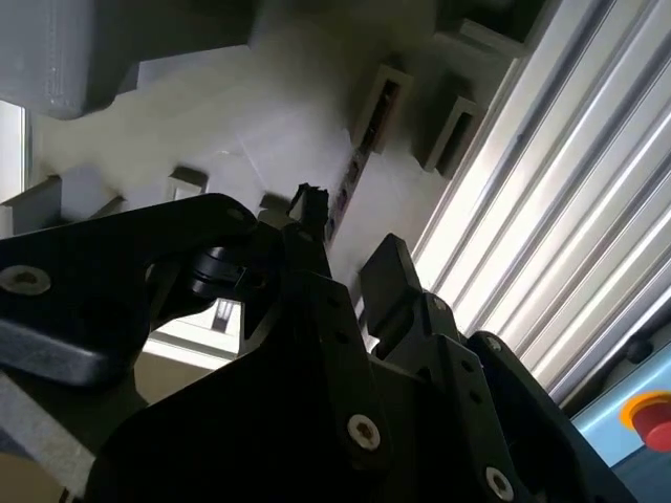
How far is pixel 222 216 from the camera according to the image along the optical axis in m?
0.106

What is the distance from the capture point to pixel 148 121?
20.2 centimetres

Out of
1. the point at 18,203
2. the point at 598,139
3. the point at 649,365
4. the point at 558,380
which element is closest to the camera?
the point at 18,203

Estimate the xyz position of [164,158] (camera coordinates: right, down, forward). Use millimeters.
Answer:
(-87, -47, 211)

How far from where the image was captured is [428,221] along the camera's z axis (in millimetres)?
230

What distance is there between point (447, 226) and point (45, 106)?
205 millimetres

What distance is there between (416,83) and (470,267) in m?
0.115

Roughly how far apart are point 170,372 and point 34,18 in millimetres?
274

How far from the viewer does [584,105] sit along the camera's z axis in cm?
20.5

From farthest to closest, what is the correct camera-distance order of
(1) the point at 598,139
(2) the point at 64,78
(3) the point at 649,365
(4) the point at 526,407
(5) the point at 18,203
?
(3) the point at 649,365 → (1) the point at 598,139 → (5) the point at 18,203 → (4) the point at 526,407 → (2) the point at 64,78

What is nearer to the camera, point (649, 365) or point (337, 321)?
point (337, 321)

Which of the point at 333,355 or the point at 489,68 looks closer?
the point at 333,355

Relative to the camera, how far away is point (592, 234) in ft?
0.787

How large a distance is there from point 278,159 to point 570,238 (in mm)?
174

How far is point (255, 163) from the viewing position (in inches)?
8.37

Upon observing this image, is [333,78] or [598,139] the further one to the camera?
[598,139]

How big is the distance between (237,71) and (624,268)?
249mm

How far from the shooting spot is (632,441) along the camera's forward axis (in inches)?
10.87

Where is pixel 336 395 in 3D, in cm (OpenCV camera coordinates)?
(0.0, 2.3, 6.6)

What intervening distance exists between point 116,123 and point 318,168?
101 mm

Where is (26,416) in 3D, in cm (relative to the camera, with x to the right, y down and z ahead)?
(-4.3, 2.3, 5.7)

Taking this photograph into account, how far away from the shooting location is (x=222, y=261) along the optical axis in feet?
0.327

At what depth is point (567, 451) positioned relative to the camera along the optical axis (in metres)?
0.081
